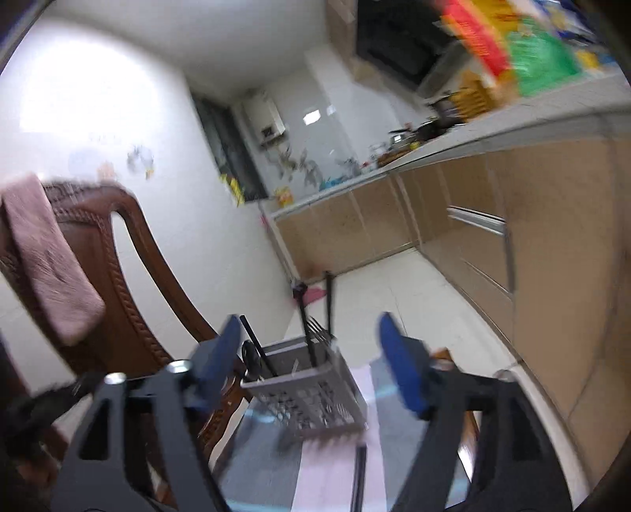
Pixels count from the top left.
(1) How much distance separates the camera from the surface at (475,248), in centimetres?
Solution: In camera coordinates, the surface at (475,248) has a depth of 77.5 centimetres.
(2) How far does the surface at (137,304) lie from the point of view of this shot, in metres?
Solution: From the lens, the surface at (137,304) is about 0.678 metres away.
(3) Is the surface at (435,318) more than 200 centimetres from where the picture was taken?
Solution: nope
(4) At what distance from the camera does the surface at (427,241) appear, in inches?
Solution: The estimated depth of the surface at (427,241) from the camera is 60.3 inches.
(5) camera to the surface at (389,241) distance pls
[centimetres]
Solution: The z-distance from the camera to the surface at (389,241) is 219.4 centimetres.
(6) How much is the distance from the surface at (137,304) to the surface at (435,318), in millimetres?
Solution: The 3D distance between the surface at (137,304) and the surface at (435,318) comes to 1326 millimetres.
